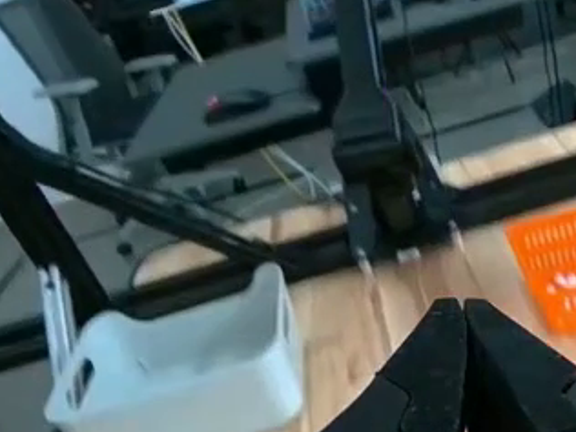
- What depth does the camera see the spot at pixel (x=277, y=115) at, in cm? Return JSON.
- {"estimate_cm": 104.8}
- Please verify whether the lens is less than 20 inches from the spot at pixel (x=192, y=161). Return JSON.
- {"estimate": false}
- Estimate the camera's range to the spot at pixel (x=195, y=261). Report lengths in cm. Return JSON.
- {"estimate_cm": 80.5}
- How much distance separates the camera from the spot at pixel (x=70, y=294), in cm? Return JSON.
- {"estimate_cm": 68.4}
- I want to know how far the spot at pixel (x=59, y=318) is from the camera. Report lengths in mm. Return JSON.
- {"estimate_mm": 659}
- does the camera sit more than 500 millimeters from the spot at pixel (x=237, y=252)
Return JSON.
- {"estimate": true}
